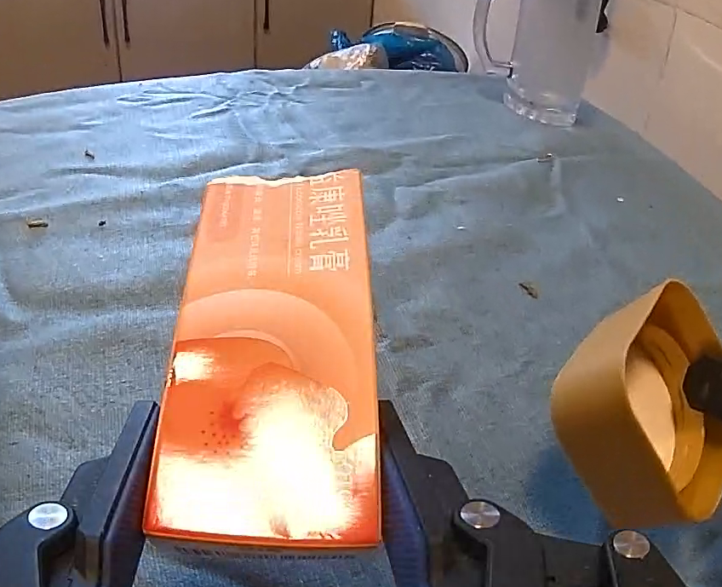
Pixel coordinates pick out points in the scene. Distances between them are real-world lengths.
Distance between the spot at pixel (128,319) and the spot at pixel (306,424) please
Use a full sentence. The straight-line distance between the spot at pixel (128,319) and the spot at pixel (306,424) is 13.6 cm.
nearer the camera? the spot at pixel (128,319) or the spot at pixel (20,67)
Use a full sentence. For the spot at pixel (128,319) versus the spot at pixel (20,67), closer to the camera is the spot at pixel (128,319).
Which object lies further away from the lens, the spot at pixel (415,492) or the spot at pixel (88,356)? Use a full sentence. Measured from the camera, the farther of the spot at pixel (415,492) and the spot at pixel (88,356) is the spot at pixel (88,356).
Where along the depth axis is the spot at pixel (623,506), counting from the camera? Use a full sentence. From where the picture was taken, the spot at pixel (623,506) is about 13.3 cm away.
